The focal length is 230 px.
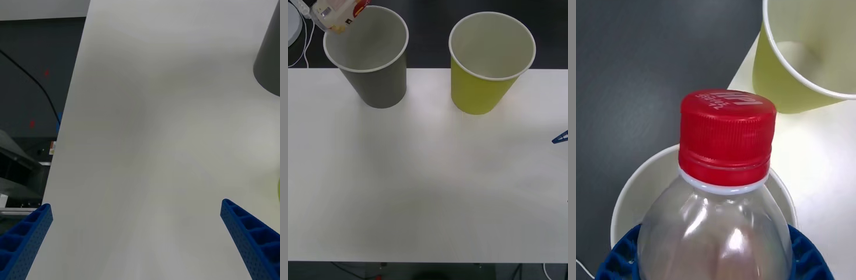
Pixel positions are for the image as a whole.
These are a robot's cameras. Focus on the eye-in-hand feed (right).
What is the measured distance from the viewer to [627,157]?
1.231m

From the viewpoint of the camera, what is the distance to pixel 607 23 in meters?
1.297

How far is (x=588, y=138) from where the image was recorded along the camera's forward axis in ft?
4.116

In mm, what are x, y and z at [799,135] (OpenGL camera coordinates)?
(178, 9, -492)

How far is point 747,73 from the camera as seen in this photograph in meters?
0.499

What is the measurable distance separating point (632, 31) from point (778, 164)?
1.191 metres

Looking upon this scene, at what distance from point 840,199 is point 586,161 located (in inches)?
48.86

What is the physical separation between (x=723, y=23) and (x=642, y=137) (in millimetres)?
764

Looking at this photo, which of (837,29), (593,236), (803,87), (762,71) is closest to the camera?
(803,87)

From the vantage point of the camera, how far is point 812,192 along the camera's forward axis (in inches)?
19.00

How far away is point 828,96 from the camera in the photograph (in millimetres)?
267

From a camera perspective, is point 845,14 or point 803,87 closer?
point 803,87

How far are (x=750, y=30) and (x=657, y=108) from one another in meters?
0.664

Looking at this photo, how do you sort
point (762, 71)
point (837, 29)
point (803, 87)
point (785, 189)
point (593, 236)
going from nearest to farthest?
point (785, 189), point (803, 87), point (762, 71), point (837, 29), point (593, 236)

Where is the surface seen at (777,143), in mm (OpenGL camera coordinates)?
(131, -7, -489)

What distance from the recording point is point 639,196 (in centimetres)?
28.6

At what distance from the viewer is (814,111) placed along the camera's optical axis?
1.632ft

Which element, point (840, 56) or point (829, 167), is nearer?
point (840, 56)

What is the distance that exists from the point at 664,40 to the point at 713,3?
332 mm

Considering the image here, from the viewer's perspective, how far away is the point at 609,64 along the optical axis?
4.201 ft

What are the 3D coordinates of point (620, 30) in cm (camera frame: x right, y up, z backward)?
(-53.2, 60.5, -129.1)

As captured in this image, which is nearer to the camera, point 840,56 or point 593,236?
point 840,56

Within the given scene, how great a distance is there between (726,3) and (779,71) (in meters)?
1.192
